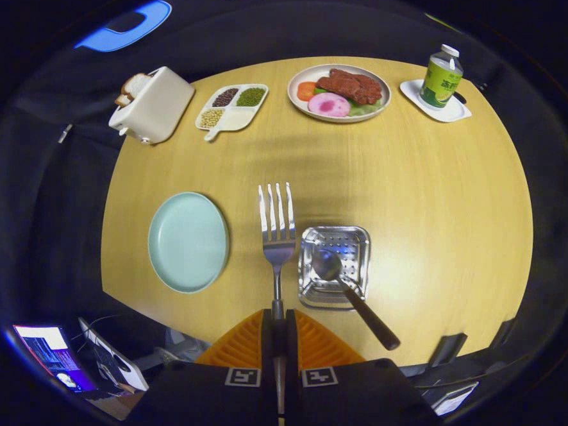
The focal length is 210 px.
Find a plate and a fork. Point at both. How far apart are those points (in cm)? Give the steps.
Plate: pixel (186, 230), depth ≈ 38.8 cm
Fork: pixel (277, 238), depth ≈ 15.5 cm
Difference across the image ≈ 18.5 cm
Depth difference = 38.8 − 15.5 = 23.3 cm
Straight-line distance = √(difference across the image² + depth difference²) = √(18.5² + 23.3²) = 29.8 cm
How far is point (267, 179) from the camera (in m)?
0.353
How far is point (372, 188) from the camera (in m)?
0.301
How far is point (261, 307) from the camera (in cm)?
33.8
